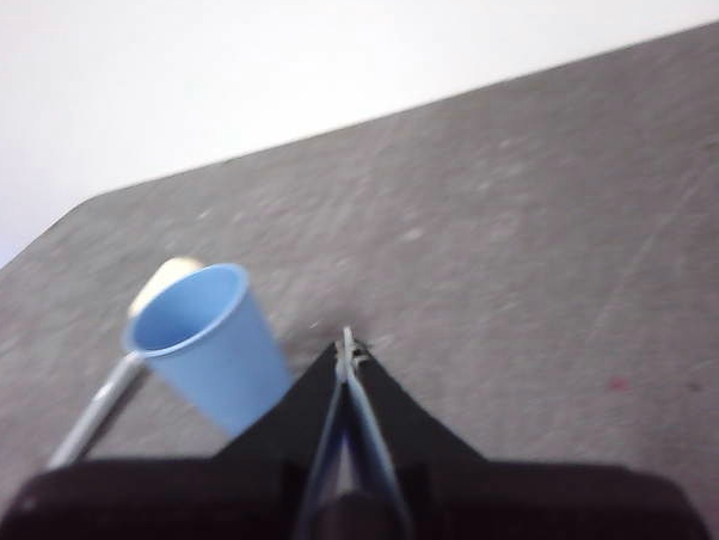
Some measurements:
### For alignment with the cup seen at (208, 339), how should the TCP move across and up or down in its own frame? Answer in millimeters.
It's 79mm left and 86mm down in the gripper's frame.

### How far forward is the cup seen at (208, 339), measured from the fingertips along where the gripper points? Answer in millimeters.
The cup seen at (208, 339) is 154mm ahead.

